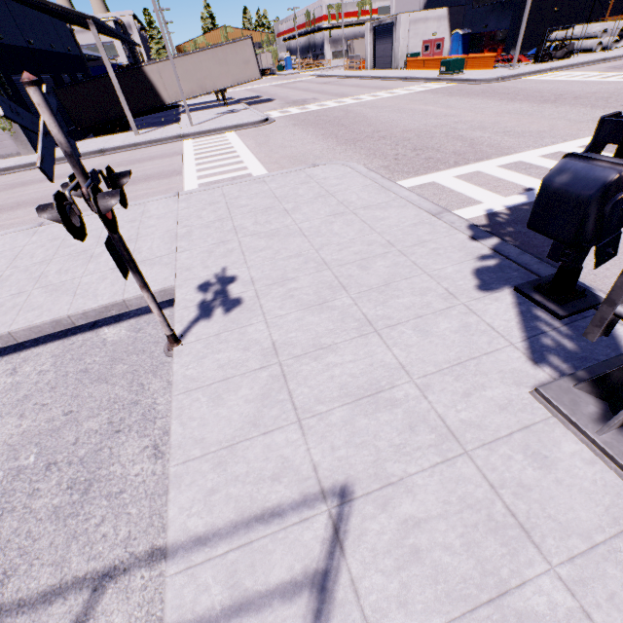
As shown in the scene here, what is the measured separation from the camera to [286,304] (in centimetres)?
451

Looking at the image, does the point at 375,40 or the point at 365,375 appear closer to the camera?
the point at 365,375

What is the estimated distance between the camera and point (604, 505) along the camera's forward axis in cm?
225

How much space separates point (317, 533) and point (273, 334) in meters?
2.27

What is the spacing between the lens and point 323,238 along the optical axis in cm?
597

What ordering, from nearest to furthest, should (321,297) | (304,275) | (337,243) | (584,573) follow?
(584,573), (321,297), (304,275), (337,243)

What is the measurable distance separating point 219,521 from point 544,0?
157ft

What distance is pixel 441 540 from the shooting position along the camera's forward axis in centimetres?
220

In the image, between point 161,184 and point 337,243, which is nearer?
point 337,243

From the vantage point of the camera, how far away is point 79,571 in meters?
2.46

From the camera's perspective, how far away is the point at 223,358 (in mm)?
3812

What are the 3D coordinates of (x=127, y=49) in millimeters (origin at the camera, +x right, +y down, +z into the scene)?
(-33459, -47584, 56500)

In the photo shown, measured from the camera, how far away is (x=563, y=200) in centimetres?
298

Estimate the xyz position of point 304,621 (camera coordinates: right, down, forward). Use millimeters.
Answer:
(-46, 1960, 1969)

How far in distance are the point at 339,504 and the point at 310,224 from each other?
17.3ft

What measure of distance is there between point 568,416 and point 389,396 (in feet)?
4.90

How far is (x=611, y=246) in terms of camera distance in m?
3.06

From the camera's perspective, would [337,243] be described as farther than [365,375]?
Yes

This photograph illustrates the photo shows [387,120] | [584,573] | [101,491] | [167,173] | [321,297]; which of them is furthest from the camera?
[387,120]

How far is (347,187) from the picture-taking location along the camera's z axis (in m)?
7.99

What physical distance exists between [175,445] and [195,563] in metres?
1.02

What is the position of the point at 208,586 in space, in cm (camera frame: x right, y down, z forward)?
(-71, 190, 215)

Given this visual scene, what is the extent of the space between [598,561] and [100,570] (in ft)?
11.7
